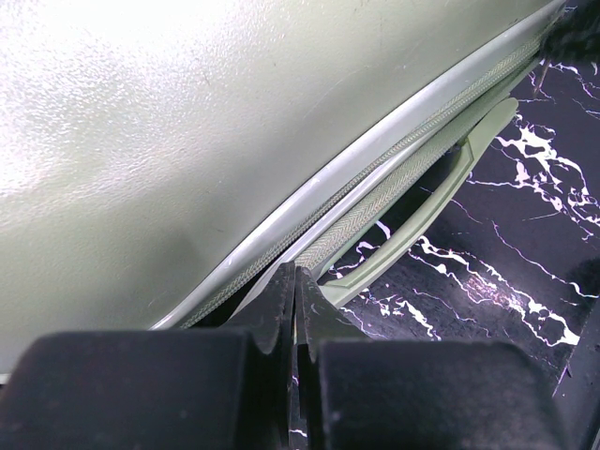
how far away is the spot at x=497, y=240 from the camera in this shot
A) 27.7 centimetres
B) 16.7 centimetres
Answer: A)
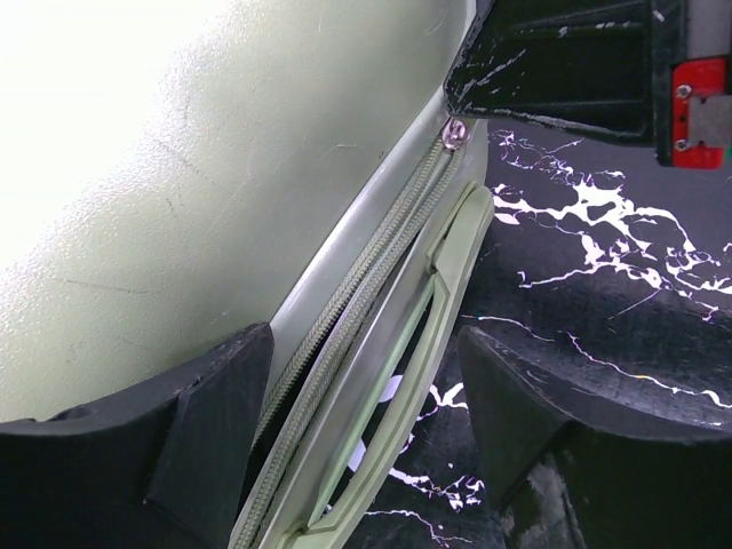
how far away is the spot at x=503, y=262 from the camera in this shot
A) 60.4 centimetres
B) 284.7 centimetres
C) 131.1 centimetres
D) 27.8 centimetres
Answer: D)
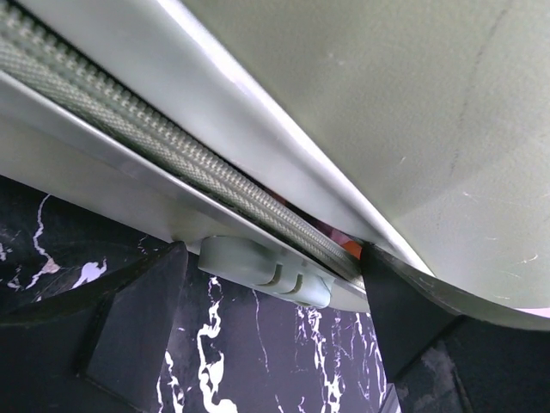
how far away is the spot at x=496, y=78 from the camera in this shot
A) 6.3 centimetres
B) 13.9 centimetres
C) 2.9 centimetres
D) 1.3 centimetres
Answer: A)
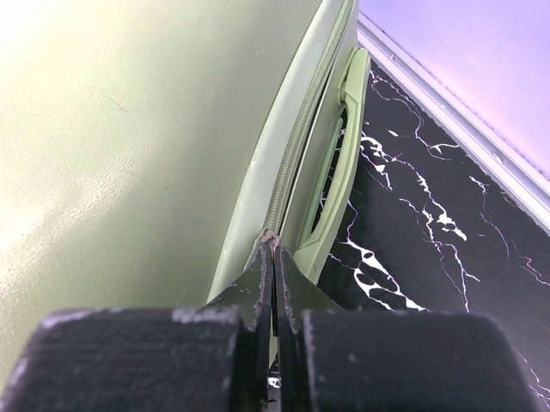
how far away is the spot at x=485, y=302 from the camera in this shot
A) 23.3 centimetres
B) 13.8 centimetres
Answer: A)
